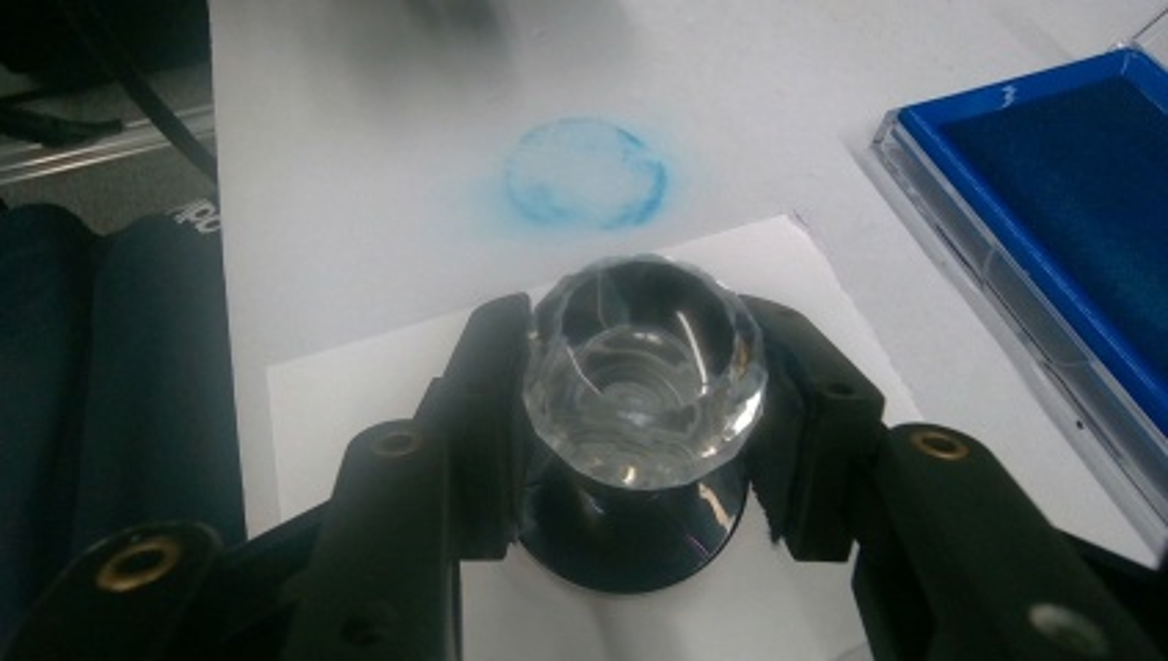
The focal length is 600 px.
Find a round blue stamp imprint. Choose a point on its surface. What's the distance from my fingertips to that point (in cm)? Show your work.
Where the fingertips would meet: pixel (630, 365), depth ≈ 11.2 cm
Round blue stamp imprint: pixel (585, 172), depth ≈ 18.2 cm
Forward = object depth - fingertip depth = 18.2 - 11.2 = 7.0 cm
Right of the fingertips ≈ -0.8 cm
Down from the fingertips ≈ -5.4 cm
Distance = sqrt(forward^2 + right^2 + down^2) = sqrt(7.0^2 + (-0.8)^2 + (-5.4)^2) = 8.9 cm
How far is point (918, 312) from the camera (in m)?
0.159
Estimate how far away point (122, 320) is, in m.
0.211
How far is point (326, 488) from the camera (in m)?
0.136
